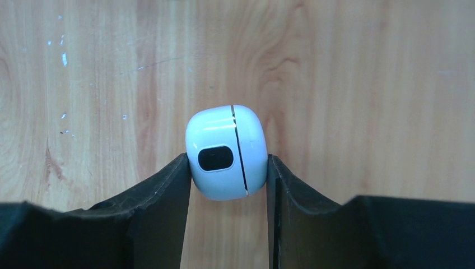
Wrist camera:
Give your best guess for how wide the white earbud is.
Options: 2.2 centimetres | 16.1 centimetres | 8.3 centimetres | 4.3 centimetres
4.3 centimetres
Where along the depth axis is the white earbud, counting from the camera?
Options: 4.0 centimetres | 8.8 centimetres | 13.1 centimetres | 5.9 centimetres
13.1 centimetres
